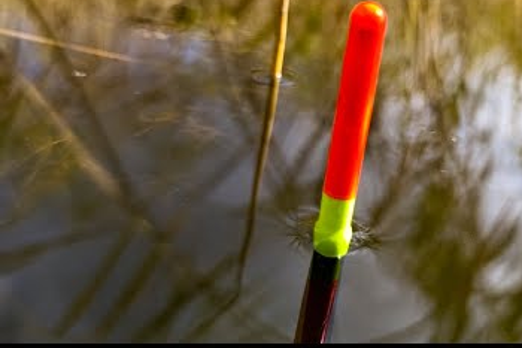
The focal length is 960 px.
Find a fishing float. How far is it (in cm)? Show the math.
Position in the image: (342, 168)
Edges: (312, 341), (372, 3)
Apparent size = sqrt((372 - 312)**2 + (341 - 3)**2) = 343 px
Actual size ~ 6.4 cm
Depth = focal length * actual size / apparent size = 960 * 6.4 / 343 = 17.9 cm
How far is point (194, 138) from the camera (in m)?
0.22
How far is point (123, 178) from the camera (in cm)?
20.3
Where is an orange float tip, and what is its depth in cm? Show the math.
Position in the image: (355, 99)
Edges: (339, 199), (372, 0)
Apparent size = sqrt((372 - 339)**2 + (199 - 0)**2) = 202 px
Actual size ~ 3.7 cm
Depth = focal length * actual size / apparent size = 960 * 3.7 / 202 = 17.6 cm
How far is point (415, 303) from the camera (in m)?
0.18
